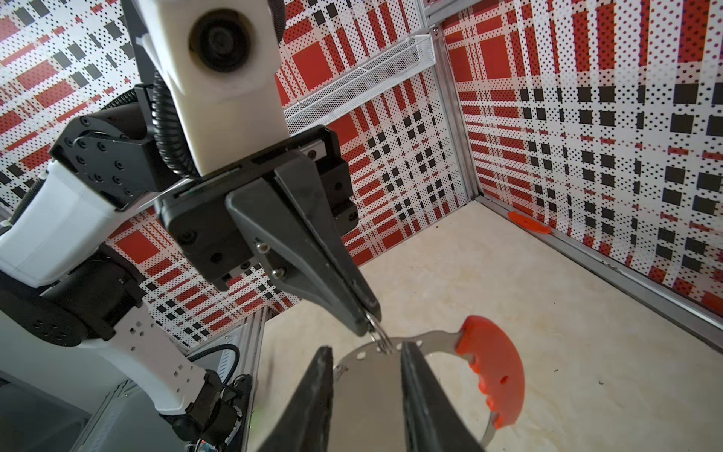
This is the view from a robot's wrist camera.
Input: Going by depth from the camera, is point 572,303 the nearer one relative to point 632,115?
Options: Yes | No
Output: No
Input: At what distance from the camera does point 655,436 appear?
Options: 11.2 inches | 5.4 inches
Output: 11.2 inches
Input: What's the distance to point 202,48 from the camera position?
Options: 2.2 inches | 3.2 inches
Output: 3.2 inches
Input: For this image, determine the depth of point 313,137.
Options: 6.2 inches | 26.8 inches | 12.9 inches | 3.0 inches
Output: 6.2 inches
